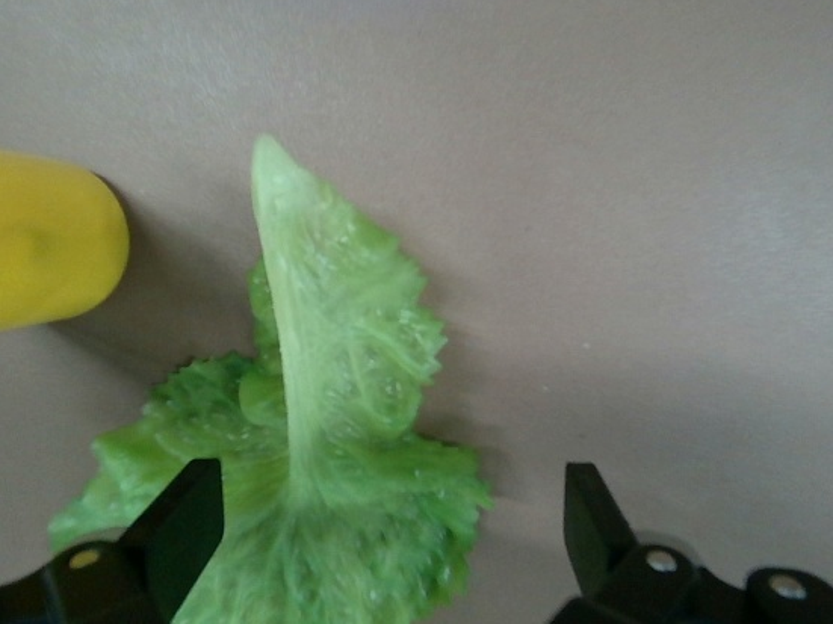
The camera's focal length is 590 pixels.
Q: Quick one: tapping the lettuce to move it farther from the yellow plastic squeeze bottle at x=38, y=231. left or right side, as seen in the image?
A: left
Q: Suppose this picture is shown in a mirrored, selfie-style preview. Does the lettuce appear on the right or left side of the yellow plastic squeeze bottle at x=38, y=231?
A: left
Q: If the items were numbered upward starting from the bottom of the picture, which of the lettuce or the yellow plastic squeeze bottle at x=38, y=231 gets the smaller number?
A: the lettuce
